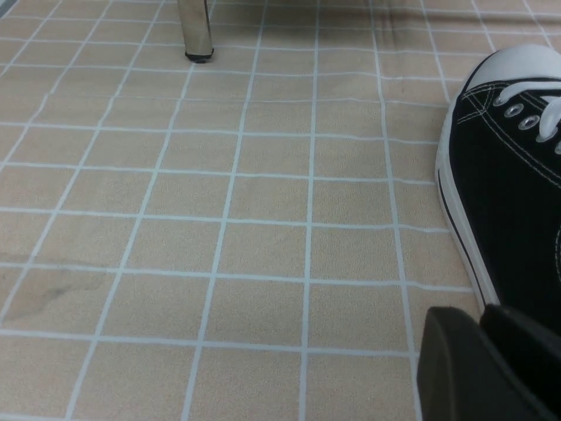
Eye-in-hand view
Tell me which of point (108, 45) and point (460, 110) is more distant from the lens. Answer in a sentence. In this photo, of point (108, 45) and point (460, 110), the more distant one is point (108, 45).
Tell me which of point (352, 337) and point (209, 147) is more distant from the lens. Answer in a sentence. In this photo, of point (352, 337) and point (209, 147), the more distant one is point (209, 147).
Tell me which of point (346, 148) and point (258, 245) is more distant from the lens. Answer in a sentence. In this photo, of point (346, 148) and point (258, 245), the more distant one is point (346, 148).
